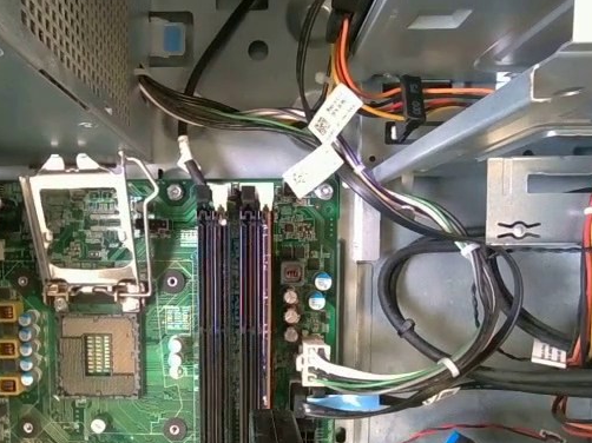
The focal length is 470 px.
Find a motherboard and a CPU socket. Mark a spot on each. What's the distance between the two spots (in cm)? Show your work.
Motherboard: at (170, 349), depth ≈ 23.1 cm
CPU socket: at (99, 349), depth ≈ 23.3 cm
Offset across the image ≈ 3.6 cm
Depth offset = 23.3 − 23.1 = 0.2 cm
Total distance = √(offset across the image² + depth offset²) = √(3.6² + 0.2²) = 3.6 cm
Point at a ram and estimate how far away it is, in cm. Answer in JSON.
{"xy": [262, 301], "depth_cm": 21.8}
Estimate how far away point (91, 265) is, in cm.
23.1
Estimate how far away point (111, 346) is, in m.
0.233
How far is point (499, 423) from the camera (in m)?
0.243
